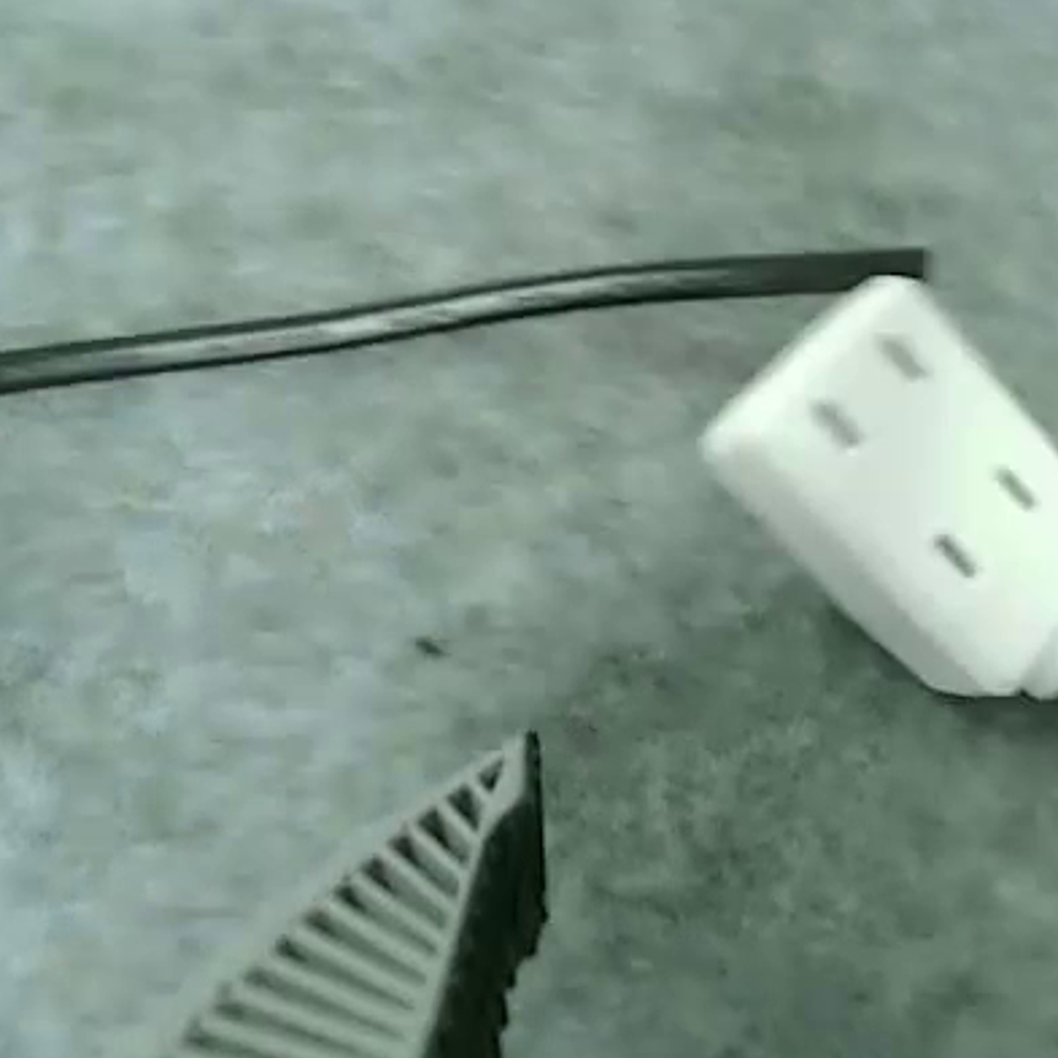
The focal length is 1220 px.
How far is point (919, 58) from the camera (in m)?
0.187
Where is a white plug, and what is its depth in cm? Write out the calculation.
Position in the image: (886, 460)
Edge pixels: (841, 602), (1030, 421)
Size in pixels = √((1030 - 841)² + (602 - 421)²) = 262 px
Physical size ≈ 3.2 cm
Distance from the camera = focal length × physical size / size in pixels = 1220 × 3.2 / 262 = 14.9 cm
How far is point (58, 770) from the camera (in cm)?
14.8
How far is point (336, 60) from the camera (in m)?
0.173
